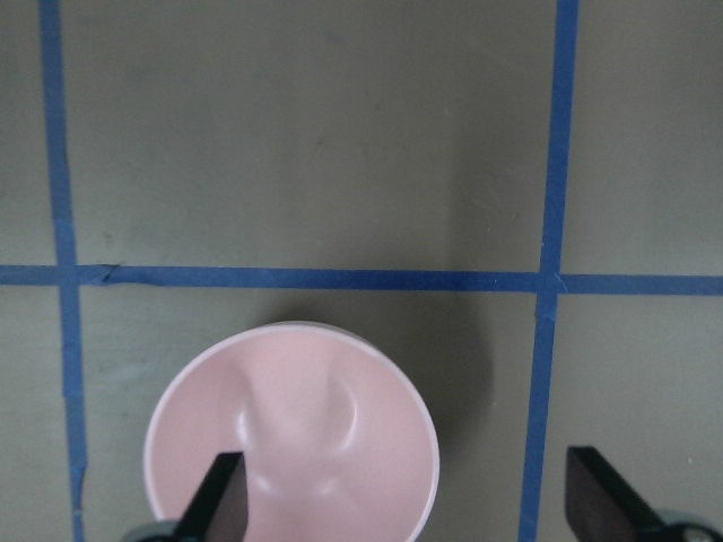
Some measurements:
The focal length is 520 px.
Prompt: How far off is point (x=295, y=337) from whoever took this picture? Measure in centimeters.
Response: It's about 25 cm away.

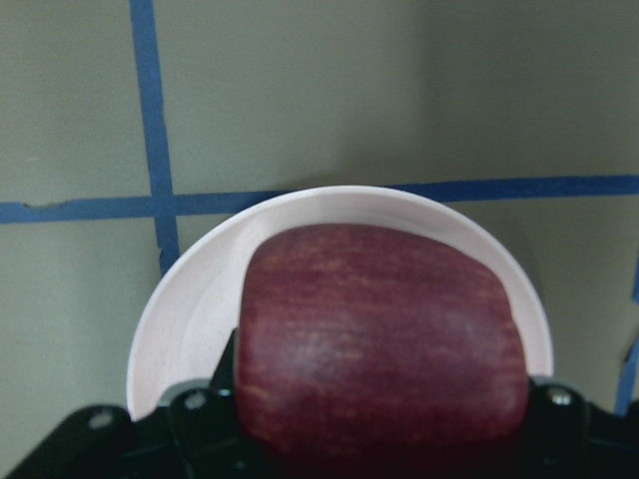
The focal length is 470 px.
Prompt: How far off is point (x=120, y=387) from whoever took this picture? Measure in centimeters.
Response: It's about 24 cm away.

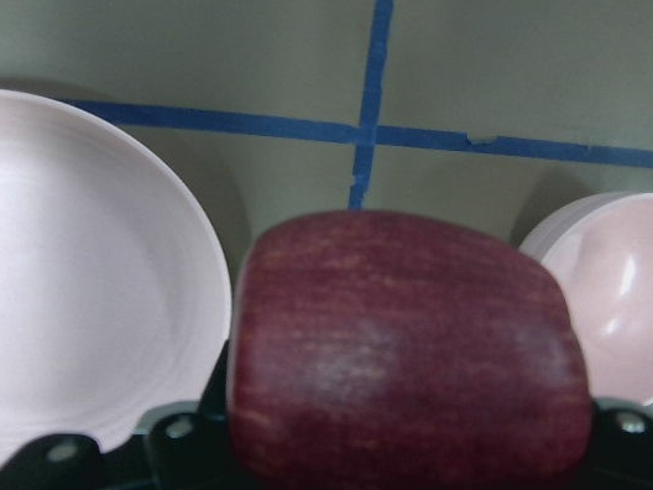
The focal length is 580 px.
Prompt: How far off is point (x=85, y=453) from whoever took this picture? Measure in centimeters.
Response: It's about 10 cm away.

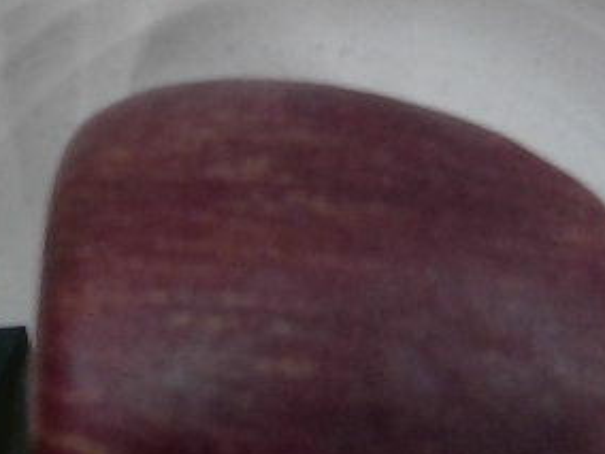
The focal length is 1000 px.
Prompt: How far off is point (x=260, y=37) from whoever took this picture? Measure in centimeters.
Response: It's about 14 cm away.

